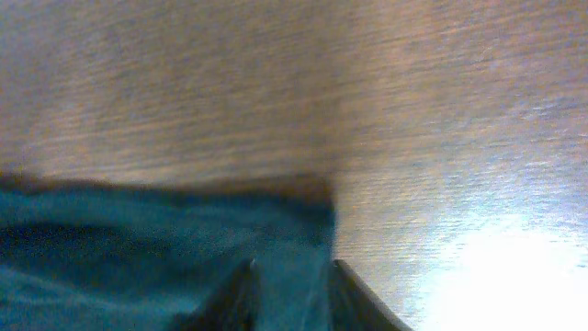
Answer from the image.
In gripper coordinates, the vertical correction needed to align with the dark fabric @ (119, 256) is 4 centimeters down.
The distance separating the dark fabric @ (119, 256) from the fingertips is 11 centimeters.
